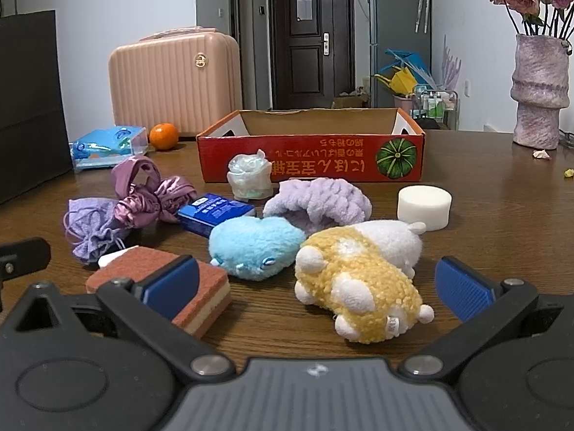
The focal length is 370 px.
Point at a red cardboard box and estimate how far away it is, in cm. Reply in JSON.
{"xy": [357, 145], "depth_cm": 49.6}
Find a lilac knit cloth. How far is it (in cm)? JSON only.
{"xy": [324, 203], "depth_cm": 34.1}
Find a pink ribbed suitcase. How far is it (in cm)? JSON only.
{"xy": [177, 76], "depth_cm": 73.2}
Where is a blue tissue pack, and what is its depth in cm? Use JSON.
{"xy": [199, 216], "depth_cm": 37.2}
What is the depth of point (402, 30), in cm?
299.6
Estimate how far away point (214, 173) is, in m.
0.525
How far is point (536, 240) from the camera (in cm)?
34.2
